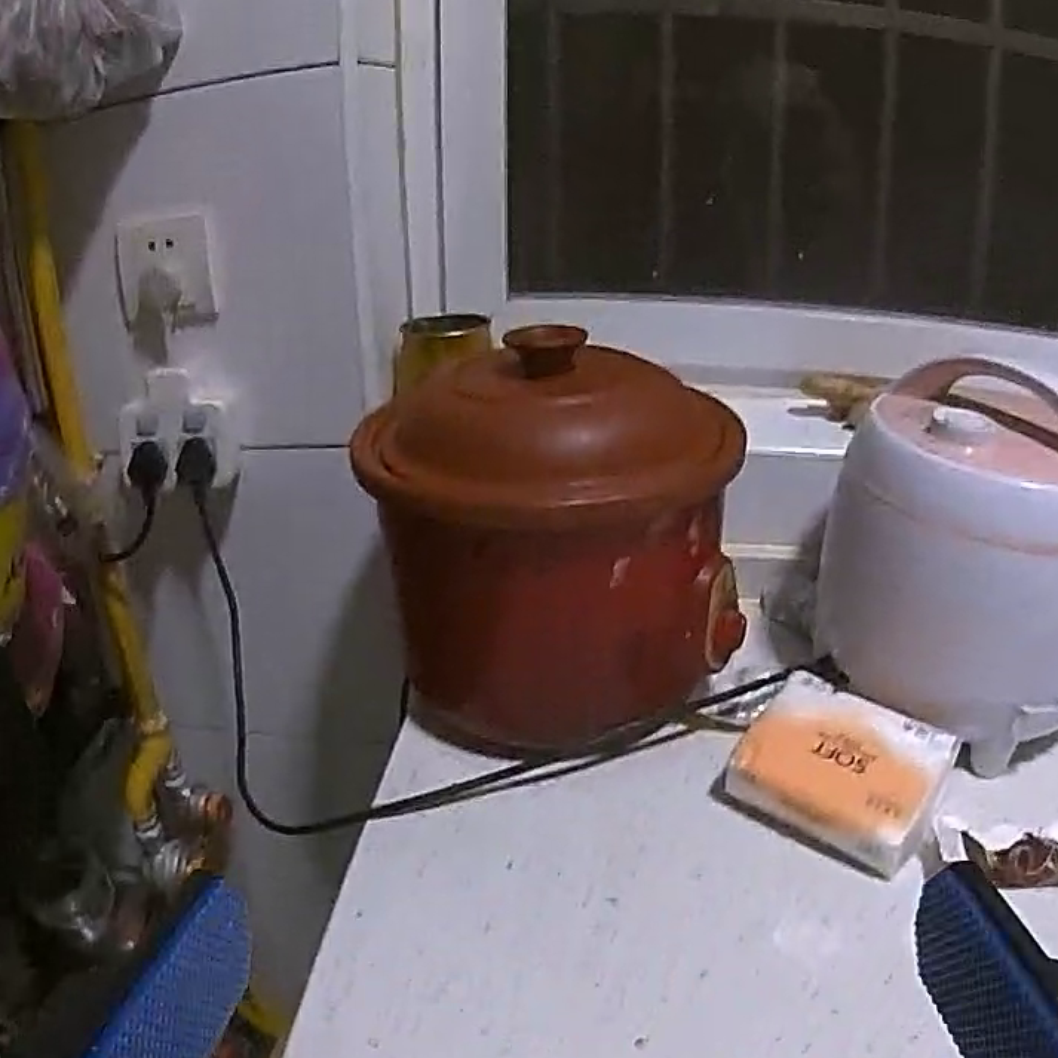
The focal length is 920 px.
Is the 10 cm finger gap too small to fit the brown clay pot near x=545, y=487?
Yes
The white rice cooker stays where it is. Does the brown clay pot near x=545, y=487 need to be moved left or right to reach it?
Right
